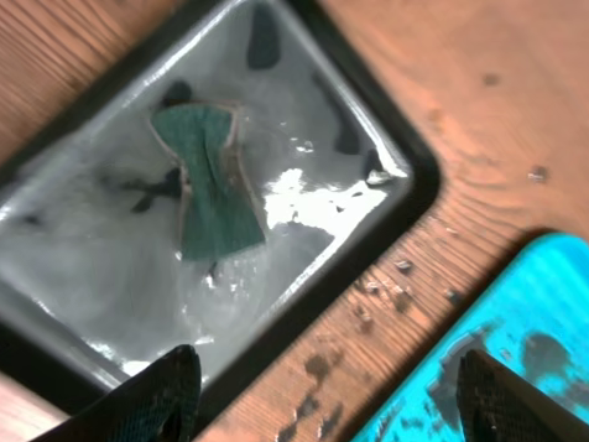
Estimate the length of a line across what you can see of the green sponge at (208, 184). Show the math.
Physical span: about 8.9 cm
Edges: (190, 103), (225, 255)
Span in pixels = sqrt((225 - 190)^2 + (255 - 103)^2) = 156 px
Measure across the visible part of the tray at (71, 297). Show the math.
Physical span: about 27.2 cm
Edges: (12, 376), (363, 65)
Span in pixels = sqrt((363 - 12)^2 + (376 - 65)^2) = 469 px
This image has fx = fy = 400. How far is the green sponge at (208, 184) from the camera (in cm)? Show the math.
Depth = focal length * physical span / span in pixels = 400 * 8.9 / 156 = 22.8 cm
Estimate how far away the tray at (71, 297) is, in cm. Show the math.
Depth = focal length * physical span / span in pixels = 400 * 27.2 / 469 = 23.2 cm
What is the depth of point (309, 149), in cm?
26.9
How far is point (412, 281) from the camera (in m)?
0.318
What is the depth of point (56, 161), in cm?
23.1
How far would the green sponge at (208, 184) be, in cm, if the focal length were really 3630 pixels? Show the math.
Depth = focal length * physical span / span in pixels = 3630 * 8.9 / 156 = 207.1 cm
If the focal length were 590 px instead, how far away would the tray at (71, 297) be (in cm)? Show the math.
Depth = focal length * physical span / span in pixels = 590 * 27.2 / 469 = 34.2 cm
